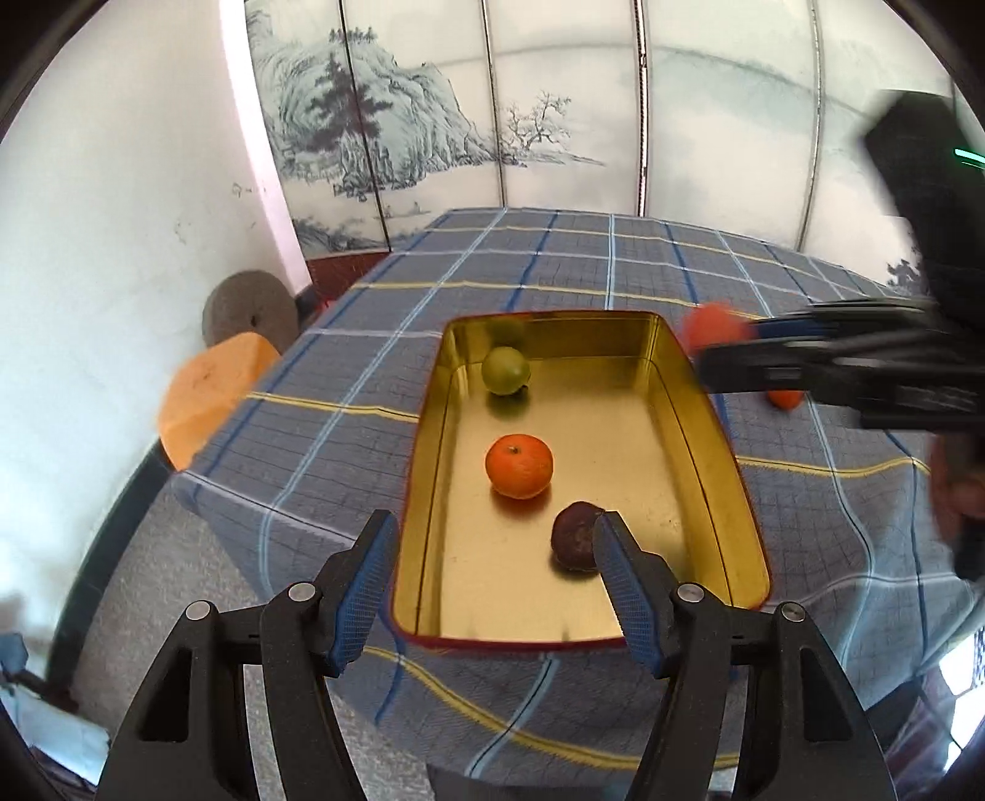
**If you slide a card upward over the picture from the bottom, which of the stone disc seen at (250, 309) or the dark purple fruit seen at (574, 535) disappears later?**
the stone disc

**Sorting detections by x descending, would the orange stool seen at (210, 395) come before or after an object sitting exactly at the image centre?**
after

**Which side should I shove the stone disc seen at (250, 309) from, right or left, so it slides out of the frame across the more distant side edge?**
left

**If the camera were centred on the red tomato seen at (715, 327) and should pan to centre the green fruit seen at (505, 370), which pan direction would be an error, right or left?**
right

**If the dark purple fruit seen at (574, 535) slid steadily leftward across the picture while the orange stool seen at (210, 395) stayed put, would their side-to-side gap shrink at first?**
yes

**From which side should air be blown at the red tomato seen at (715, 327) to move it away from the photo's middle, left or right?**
left

